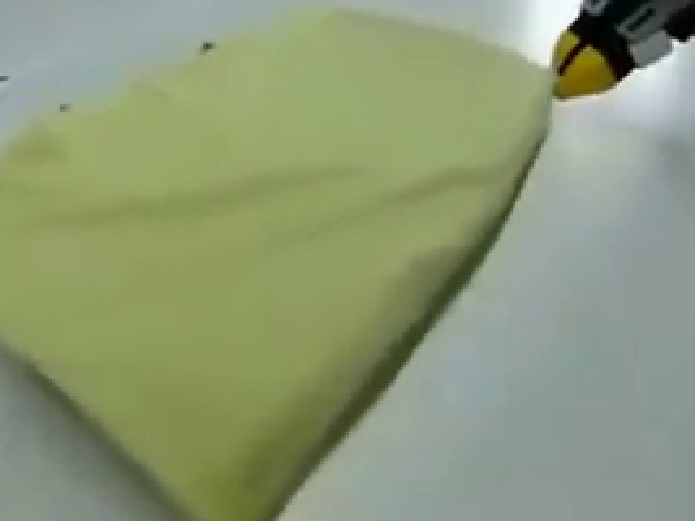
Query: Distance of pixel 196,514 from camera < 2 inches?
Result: no
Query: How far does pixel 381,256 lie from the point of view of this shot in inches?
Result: 7
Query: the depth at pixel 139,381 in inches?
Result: 5
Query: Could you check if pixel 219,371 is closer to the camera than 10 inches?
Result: yes
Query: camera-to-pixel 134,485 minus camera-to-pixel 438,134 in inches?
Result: -5
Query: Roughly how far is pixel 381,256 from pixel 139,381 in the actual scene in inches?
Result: 3
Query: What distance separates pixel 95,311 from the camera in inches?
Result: 6
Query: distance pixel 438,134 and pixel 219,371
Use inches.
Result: 7
